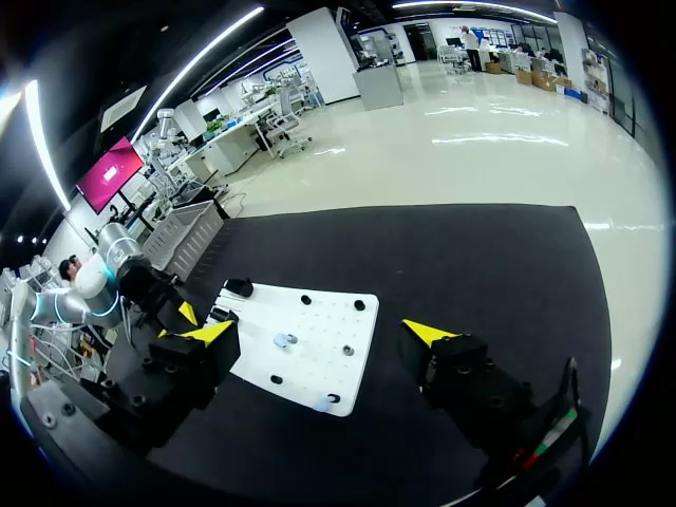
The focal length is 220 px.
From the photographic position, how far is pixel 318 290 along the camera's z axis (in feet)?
1.07

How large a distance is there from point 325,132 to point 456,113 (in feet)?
6.54

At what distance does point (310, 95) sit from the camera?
4549 mm

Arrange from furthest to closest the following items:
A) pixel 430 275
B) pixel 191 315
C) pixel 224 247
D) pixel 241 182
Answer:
1. pixel 241 182
2. pixel 224 247
3. pixel 191 315
4. pixel 430 275

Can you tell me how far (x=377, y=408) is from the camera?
0.19 metres

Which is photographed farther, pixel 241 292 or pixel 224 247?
pixel 224 247

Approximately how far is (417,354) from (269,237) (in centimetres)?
42.2

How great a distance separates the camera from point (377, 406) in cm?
19.1

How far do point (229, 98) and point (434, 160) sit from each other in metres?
5.78

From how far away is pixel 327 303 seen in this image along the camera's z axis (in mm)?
301

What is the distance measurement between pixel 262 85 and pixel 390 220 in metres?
4.94

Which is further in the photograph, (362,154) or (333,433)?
(362,154)

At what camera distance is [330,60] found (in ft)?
11.79

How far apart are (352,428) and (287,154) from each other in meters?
3.34

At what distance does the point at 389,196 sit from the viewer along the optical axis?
160.4 cm

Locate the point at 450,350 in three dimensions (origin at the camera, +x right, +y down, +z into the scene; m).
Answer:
(0.045, 0.037, 0.065)

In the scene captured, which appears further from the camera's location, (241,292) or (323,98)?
(323,98)

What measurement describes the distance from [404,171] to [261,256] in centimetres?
167.8

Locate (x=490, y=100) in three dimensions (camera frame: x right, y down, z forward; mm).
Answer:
(2593, -2297, 2198)

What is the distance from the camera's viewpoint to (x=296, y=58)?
424.4 cm

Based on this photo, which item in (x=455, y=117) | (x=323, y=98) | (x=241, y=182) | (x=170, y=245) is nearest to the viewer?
(x=170, y=245)

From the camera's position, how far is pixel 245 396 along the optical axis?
0.25m

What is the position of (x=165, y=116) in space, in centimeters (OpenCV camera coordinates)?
(-190.4, -155.0, 180.1)
